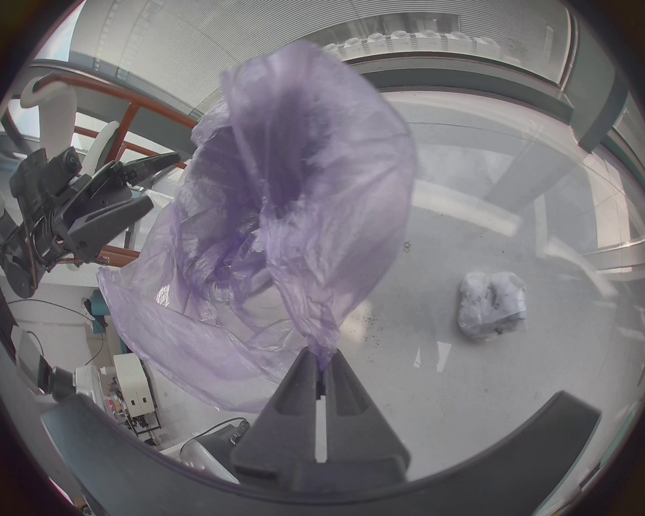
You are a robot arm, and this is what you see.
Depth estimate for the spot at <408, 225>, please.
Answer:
About 11.3 in.
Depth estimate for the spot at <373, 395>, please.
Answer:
About 10.8 in.
